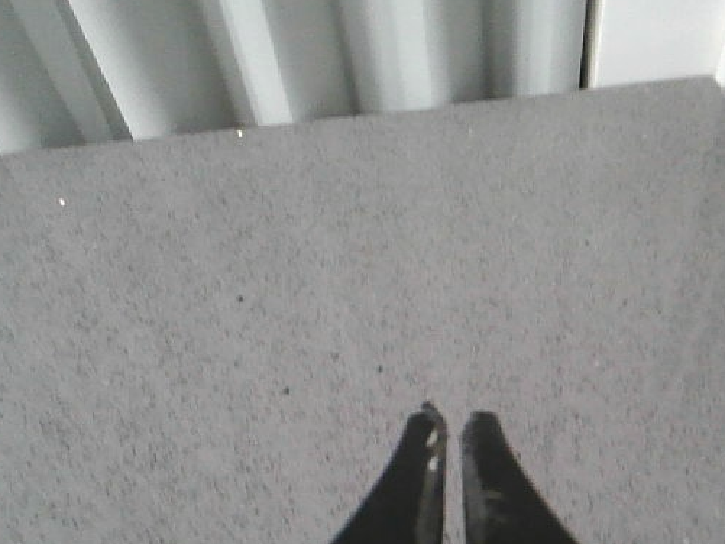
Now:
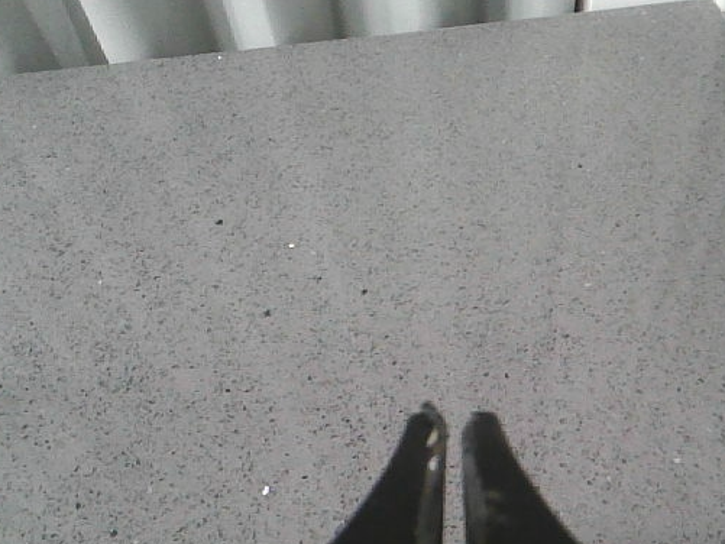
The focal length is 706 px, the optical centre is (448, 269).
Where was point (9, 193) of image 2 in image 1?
[38, 268]
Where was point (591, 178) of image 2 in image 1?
[597, 255]
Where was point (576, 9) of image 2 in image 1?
[581, 86]
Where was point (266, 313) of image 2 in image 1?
[286, 390]
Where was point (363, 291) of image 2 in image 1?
[379, 369]
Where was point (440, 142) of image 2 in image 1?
[452, 218]
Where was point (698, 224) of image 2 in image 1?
[702, 303]
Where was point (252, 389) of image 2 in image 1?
[272, 468]
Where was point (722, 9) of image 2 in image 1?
[722, 86]
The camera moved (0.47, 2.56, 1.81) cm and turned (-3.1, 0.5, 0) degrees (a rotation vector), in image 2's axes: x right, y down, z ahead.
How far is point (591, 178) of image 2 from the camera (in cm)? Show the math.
Same point in image 1: (597, 255)
Lens distortion: small
Without the rotation = (597, 255) rotated by (3.1, -0.5, 0) degrees = (591, 217)
Parallax in y = 217 − 178 = 39 px
Pixels from centre = 217 − 269 = -52 px
Depth = (focal length × move down − pixels from centre × move ahead) / parallax = (706 × 2.56 − (-52) × 1.81) / 39 = (1807.36 − (-94.12)) / 39 = 1901.48 / 39 = 48.8 cm
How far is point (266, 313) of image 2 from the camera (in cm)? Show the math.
Same point in image 1: (286, 390)
Lens distortion: small
Without the rotation = (286, 390) rotated by (3.1, -0.5, 0) degrees = (281, 351)
Parallax in y = 351 − 313 = 38 px
Pixels from centre = 351 − 269 = 82 px
Depth = (focal length × move down − pixels from centre × move ahead) / parallax = (706 × 2.56 − 82 × 1.81) / 38 = (1807.36 − 148.42) / 38 = 1658.94 / 38 = 43.7 cm
